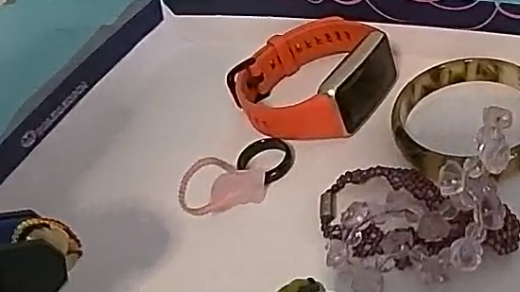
Measured across, the orange-strapped smartwatch comes to 6.3 cm.
